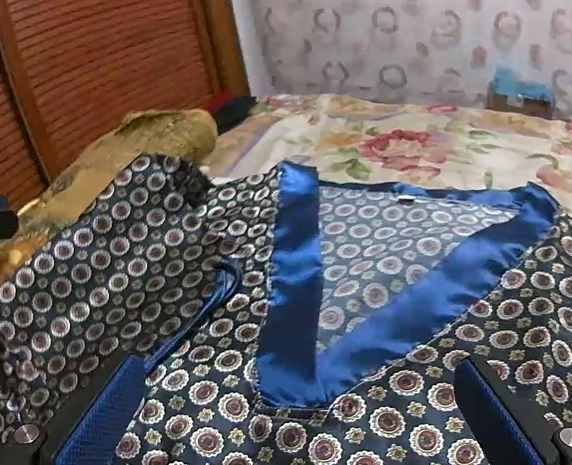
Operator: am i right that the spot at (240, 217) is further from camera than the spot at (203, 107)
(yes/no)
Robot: no
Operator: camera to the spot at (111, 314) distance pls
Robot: approximately 23.7 centimetres
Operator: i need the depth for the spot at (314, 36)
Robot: approximately 187.7 centimetres
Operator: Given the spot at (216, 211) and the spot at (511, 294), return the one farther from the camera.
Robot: the spot at (216, 211)
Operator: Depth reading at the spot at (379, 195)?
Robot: approximately 29.9 centimetres
